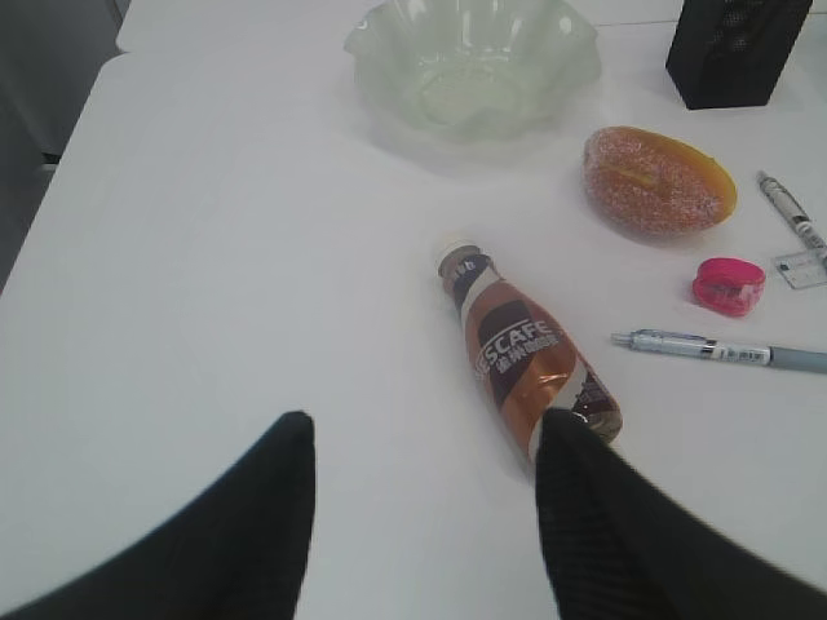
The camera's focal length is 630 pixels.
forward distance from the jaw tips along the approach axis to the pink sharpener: 0.286 m
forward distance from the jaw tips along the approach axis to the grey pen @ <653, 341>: 0.268 m
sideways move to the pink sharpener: 0.198 m to the right
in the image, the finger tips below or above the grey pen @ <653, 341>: below
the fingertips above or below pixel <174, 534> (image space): above
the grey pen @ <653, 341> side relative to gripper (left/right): right
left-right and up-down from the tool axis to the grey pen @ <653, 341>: 0.148 m to the right, then 0.105 m down
